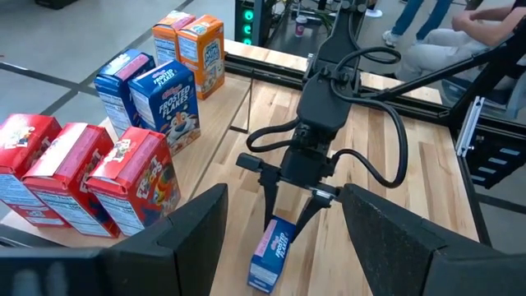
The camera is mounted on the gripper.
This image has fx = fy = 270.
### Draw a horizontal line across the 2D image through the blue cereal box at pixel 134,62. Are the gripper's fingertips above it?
No

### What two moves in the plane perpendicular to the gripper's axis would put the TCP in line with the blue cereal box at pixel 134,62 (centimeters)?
Left: 18.1 cm, then up: 4.6 cm

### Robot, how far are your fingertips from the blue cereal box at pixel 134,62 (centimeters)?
Approx. 32.4 cm

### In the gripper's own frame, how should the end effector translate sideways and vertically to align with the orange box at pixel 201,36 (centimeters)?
Left: 11.0 cm, then up: 8.1 cm

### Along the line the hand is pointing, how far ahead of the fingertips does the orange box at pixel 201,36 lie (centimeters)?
Approx. 35.2 cm

